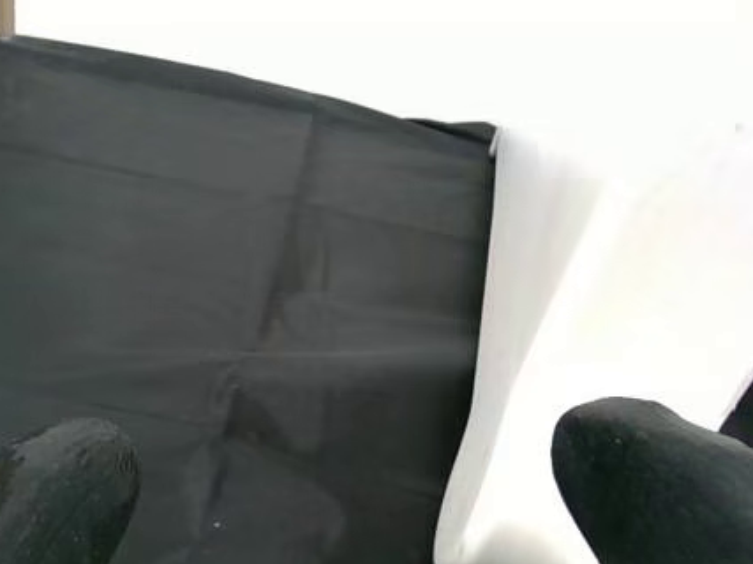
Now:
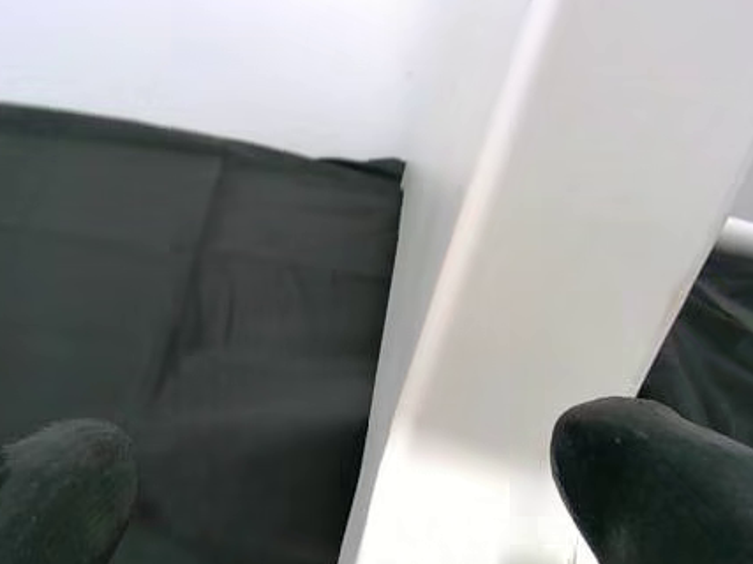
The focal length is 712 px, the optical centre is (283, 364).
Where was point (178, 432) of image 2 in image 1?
[286, 366]
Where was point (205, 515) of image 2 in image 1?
[316, 442]
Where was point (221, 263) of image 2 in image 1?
[315, 214]
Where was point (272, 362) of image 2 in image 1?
[370, 309]
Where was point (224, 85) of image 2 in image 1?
[317, 41]
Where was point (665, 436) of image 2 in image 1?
on the gripper
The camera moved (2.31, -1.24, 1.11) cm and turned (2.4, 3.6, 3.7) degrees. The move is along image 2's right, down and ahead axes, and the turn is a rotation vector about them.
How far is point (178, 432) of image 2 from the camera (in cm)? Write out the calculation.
In image 1: (286, 366)
Lens distortion: small
Corrected for the turn = (286, 366) rotated by (-2.4, -3.6, -3.7) degrees = (242, 397)
Disparity in x = 242 − 178 = 64 px
Pixels from centre = 242 − 283 = -41 px
Depth = (focal length × move right − pixels from centre × move ahead) / disparity = (712 × 2.31 − (-41) × 1.11) / 64 = (1644.72 − (-45.51)) / 64 = 1690.23 / 64 = 26.4 cm
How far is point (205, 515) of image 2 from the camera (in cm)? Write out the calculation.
In image 1: (316, 442)
Lens distortion: small
Corrected for the turn = (316, 442) rotated by (-2.4, -3.6, -3.7) degrees = (277, 471)
Disparity in x = 277 − 205 = 72 px
Pixels from centre = 277 − 283 = -6 px
Depth = (focal length × move right − pixels from centre × move ahead) / disparity = (712 × 2.31 − (-6) × 1.11) / 72 = (1644.72 − (-6.66)) / 72 = 1651.38 / 72 = 22.9 cm
